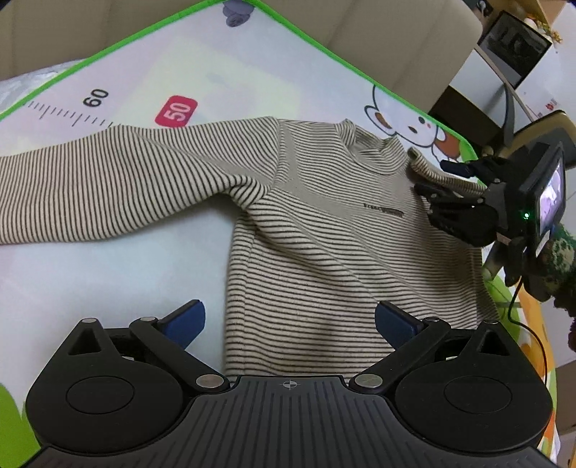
Which is closer: the point at (311, 113), the play mat at (107, 252)?
Answer: the play mat at (107, 252)
Work out how far the point at (95, 381) is from the play mat at (107, 252). In millimetres, please. No need to be exact.
Answer: around 133 millimetres
Which sits in front relative to the camera, the point at (95, 381) or the point at (332, 360)?
Answer: the point at (95, 381)
Which is the more faraway one, the point at (278, 25) or the point at (428, 279)?
Answer: the point at (278, 25)
